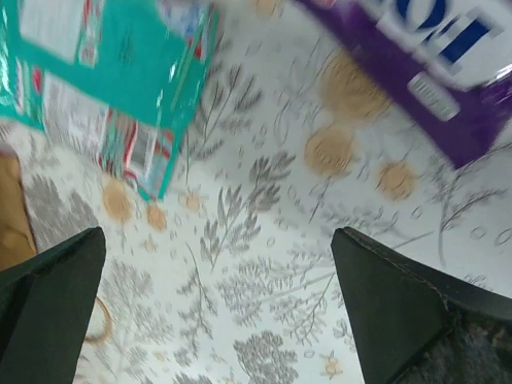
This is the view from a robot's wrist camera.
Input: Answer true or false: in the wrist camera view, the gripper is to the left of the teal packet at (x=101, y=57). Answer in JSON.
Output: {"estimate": "false"}
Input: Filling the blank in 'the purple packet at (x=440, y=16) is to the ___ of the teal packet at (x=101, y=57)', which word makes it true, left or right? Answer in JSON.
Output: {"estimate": "right"}
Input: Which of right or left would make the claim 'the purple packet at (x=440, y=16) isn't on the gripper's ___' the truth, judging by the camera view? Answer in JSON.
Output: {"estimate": "left"}
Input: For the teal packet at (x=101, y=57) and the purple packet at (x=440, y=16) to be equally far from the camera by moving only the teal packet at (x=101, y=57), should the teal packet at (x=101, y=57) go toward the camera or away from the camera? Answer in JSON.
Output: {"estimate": "toward the camera"}
